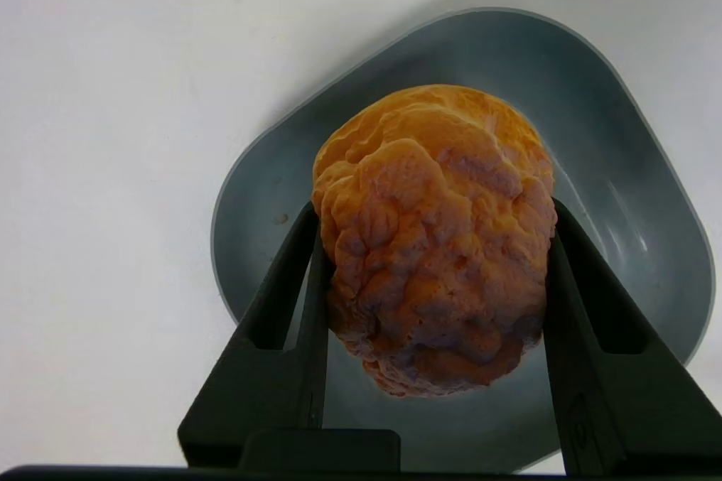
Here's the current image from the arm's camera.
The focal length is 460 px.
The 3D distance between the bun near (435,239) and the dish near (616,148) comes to 3.5 inches.
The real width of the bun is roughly 2.0 inches.
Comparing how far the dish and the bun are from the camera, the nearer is the bun.
